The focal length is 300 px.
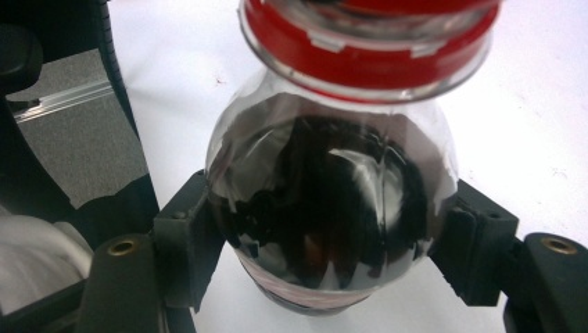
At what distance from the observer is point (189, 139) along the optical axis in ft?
0.851

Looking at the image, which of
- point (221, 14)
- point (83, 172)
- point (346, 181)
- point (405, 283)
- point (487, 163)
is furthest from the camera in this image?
point (83, 172)

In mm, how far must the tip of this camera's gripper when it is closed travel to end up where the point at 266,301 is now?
113

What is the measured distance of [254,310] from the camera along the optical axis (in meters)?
0.188

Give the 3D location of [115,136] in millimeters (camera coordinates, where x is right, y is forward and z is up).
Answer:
(-631, 1066, 105)

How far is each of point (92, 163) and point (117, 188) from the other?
0.150m

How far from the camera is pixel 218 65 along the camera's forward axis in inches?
12.03

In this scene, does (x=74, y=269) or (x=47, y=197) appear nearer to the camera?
(x=74, y=269)

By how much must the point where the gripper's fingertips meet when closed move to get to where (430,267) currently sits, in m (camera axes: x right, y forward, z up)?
(0.080, 0.081, -0.059)

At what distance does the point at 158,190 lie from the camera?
0.235 meters

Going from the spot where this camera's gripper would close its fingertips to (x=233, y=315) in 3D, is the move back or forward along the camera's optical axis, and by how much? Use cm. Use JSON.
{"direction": "forward", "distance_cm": 7.4}

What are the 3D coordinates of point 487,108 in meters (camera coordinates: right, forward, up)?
(0.167, 0.258, 0.049)

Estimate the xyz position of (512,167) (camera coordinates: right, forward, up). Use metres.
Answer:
(0.166, 0.227, -0.001)

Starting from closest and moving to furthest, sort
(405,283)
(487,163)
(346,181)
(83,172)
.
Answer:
(346,181)
(405,283)
(487,163)
(83,172)

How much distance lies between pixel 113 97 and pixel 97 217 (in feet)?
3.379

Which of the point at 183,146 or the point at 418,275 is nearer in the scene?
the point at 418,275

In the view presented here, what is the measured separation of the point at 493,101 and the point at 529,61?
0.071m

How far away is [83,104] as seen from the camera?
1.150 meters

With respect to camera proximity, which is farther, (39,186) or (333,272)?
(39,186)

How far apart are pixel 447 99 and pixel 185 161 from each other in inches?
9.15

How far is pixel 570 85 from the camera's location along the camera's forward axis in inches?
10.56

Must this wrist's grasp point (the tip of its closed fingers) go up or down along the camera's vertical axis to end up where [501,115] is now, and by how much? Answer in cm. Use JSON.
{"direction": "up", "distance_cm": 4.9}

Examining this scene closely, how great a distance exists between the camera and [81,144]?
1.054 meters

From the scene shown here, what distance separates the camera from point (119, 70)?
30.6cm

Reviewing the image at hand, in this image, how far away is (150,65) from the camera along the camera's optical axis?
310 mm

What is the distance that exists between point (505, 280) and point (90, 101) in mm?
1396

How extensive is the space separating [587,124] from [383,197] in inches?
11.30
